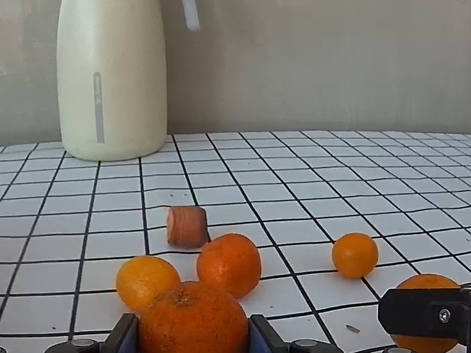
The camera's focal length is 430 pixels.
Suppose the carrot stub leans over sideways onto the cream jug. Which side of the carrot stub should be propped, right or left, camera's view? left
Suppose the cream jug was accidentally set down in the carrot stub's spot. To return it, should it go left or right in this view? left
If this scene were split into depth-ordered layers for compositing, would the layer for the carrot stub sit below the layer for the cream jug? no
